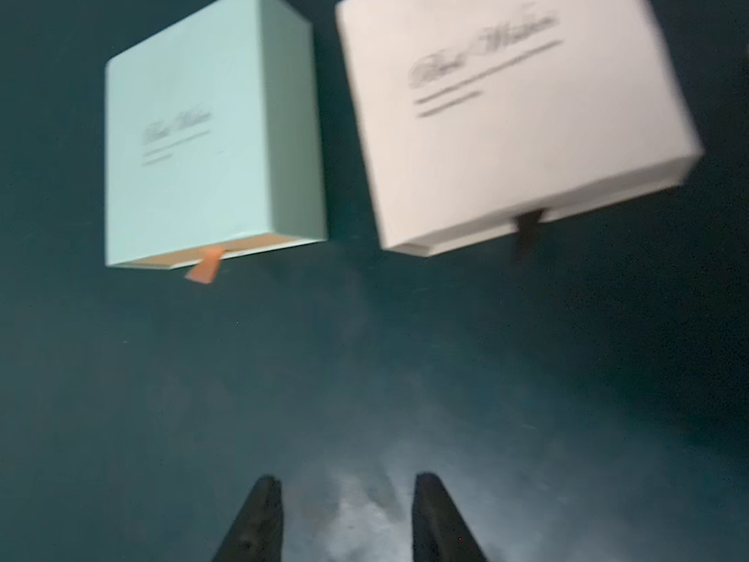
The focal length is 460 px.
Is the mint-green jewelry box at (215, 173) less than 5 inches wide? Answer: yes
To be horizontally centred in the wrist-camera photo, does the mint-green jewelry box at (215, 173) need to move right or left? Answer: right
